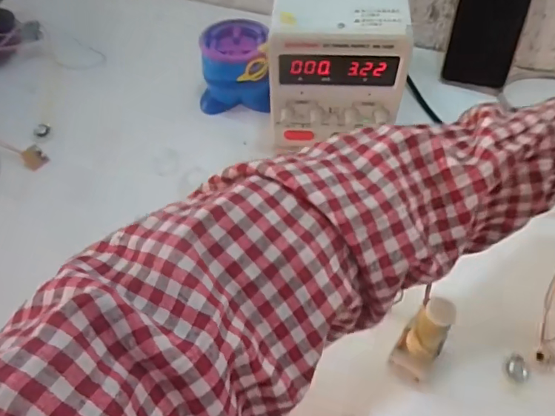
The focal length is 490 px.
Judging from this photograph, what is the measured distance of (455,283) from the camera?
0.446m

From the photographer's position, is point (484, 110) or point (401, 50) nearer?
point (484, 110)

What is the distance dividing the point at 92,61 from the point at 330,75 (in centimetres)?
35.3

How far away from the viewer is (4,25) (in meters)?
0.658

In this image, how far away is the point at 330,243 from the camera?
21.6 cm

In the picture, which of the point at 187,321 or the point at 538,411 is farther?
the point at 538,411

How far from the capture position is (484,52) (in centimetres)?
57.6

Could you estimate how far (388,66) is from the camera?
1.489ft

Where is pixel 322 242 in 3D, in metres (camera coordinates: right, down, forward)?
(0.020, 0.015, 0.213)

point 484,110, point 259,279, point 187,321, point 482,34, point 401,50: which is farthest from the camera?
point 482,34

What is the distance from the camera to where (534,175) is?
0.825ft

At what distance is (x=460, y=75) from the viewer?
0.597m

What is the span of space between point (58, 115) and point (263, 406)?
0.496 meters

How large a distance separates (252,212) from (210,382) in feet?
0.237

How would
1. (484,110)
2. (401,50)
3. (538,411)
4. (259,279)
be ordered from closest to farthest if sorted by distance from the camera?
(259,279)
(484,110)
(538,411)
(401,50)

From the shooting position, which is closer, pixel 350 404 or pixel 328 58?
pixel 350 404

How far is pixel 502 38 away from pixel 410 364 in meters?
0.385

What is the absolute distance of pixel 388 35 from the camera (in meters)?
0.431

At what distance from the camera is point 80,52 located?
0.647 meters

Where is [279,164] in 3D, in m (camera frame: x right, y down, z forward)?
(0.001, -0.020, 0.227)

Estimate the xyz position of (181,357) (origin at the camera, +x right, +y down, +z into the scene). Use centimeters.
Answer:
(-3.4, 5.3, 17.3)

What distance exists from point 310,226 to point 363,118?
0.310m

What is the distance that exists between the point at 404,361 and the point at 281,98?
269 mm
